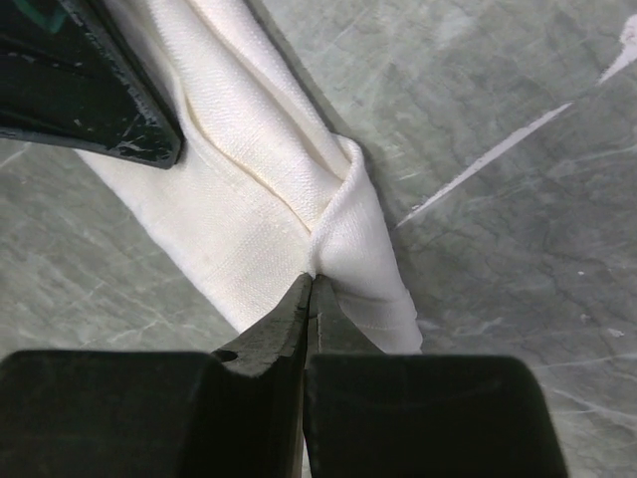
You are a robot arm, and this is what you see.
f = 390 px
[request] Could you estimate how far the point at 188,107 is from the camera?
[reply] About 13.6 cm.
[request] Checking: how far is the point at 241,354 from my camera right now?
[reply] Depth: 7.6 cm.
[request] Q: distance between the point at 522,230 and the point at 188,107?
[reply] The distance is about 12.2 cm.
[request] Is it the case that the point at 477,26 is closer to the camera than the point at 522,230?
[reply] Yes.
